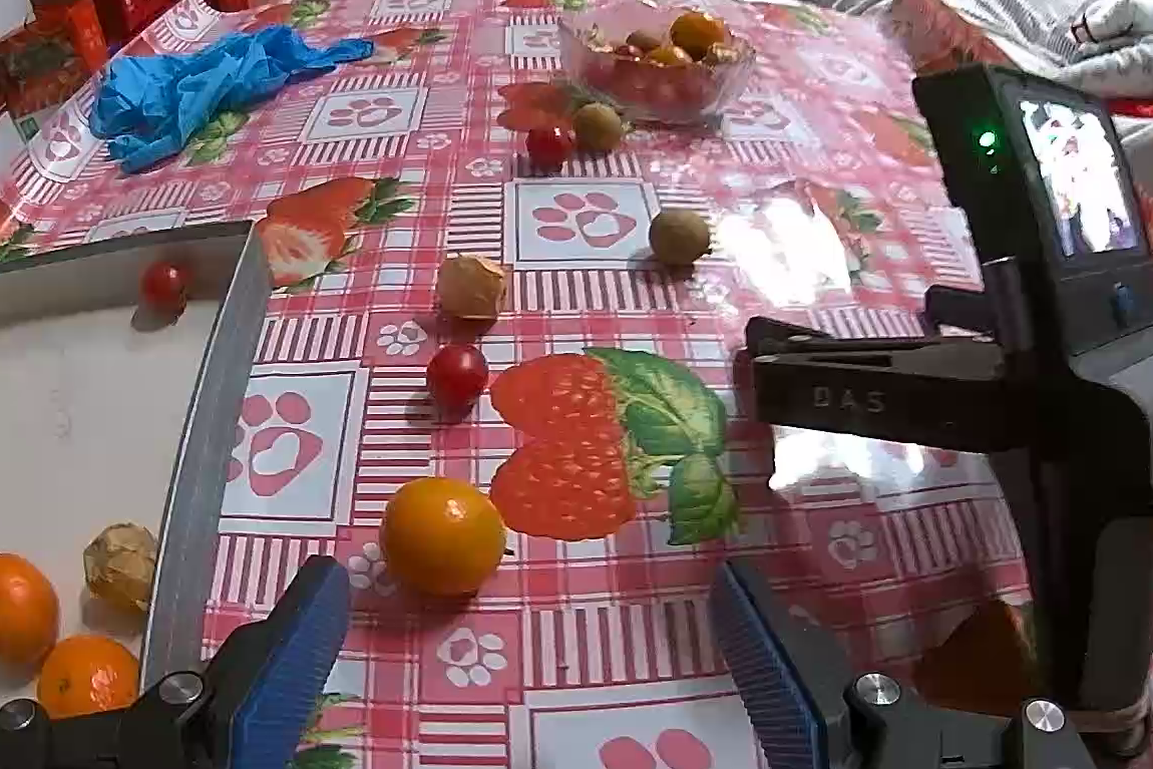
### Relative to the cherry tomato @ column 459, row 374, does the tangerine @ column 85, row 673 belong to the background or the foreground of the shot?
The foreground

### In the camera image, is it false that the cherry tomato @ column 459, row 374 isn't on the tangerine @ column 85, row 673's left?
No

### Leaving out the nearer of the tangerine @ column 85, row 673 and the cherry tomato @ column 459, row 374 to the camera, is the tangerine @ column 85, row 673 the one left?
No

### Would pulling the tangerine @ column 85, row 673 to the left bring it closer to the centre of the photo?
No

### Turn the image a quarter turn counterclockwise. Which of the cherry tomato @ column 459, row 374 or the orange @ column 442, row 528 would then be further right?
The orange

